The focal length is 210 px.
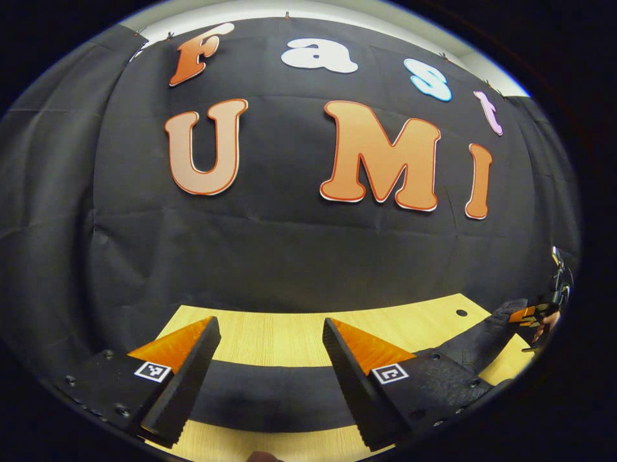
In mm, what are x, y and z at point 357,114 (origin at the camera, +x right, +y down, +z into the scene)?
(136, -328, 430)

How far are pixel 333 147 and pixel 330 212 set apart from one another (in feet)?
0.613

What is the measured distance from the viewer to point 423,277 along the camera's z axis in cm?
59.8

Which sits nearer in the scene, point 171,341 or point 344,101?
point 171,341

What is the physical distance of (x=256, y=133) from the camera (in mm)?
449

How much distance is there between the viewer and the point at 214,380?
10.22 inches

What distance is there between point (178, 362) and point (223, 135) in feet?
1.705

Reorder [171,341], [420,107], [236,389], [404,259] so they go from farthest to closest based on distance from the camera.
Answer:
[404,259] → [420,107] → [236,389] → [171,341]

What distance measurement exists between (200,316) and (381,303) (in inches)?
22.72

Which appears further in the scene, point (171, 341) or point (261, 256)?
point (261, 256)

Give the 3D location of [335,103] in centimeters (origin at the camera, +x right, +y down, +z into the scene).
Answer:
(8.3, -36.0, 42.2)

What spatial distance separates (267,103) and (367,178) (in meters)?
0.335

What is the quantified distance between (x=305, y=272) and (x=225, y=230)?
0.250 m

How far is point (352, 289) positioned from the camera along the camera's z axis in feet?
1.925

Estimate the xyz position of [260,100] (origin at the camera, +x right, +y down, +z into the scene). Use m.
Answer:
(-0.103, -0.378, 0.412)

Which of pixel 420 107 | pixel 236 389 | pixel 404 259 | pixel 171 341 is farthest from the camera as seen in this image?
pixel 404 259

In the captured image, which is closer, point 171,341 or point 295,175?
point 171,341

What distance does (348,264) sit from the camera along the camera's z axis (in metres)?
0.556

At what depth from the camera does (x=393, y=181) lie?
490 mm

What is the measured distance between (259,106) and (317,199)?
1.021ft

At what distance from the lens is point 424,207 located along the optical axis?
1.683 ft

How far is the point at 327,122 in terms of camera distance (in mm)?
446

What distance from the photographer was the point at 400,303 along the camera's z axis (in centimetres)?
63.8
